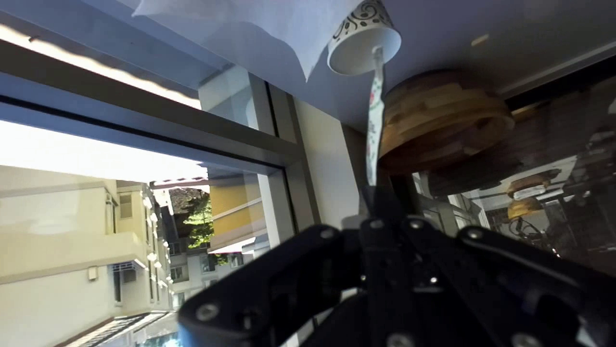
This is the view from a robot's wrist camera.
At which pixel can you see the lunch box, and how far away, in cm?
I can't spot any lunch box.
Compared with the surface at 398,303, is the sachet farther from the camera? Write 1 for yes and 0 for no.
1
Point to a wooden bowl, then give the depth in cm.
428,115, 62.8 cm
